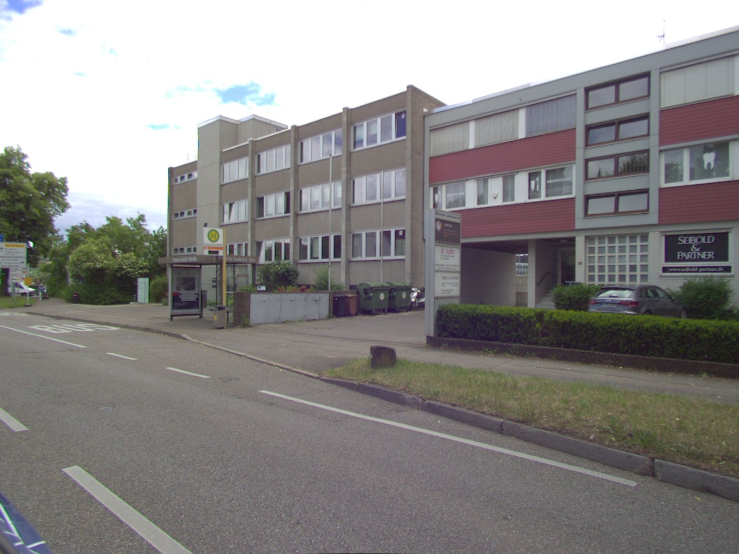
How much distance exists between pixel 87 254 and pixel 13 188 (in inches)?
566

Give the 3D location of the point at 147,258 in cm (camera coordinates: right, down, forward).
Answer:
(-1986, -157, 4088)

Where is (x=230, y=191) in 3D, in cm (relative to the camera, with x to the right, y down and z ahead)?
(-1110, -664, 3656)

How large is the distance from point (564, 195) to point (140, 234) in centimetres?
3780

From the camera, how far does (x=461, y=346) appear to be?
9.90 meters

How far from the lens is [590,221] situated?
1984cm

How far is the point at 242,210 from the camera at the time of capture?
1402 inches

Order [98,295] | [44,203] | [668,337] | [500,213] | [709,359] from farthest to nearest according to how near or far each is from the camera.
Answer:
[44,203]
[98,295]
[500,213]
[668,337]
[709,359]

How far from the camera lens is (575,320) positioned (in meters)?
9.00

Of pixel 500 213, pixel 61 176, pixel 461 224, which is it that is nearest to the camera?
pixel 461 224

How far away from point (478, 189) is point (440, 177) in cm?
223

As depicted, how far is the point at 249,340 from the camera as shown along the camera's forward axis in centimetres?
1204

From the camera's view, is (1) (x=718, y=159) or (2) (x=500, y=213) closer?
(1) (x=718, y=159)

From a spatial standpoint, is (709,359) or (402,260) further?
(402,260)

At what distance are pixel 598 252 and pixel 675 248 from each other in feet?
9.15

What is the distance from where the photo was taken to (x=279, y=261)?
28.9 metres

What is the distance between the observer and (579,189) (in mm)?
20115

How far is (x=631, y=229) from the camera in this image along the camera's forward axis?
1924 cm

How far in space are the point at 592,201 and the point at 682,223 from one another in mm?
3798

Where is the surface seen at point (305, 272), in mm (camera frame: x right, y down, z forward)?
(-4247, -325, 30689)

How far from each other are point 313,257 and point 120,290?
2062 cm

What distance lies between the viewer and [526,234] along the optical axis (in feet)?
73.3

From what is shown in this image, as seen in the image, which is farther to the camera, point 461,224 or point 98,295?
point 98,295
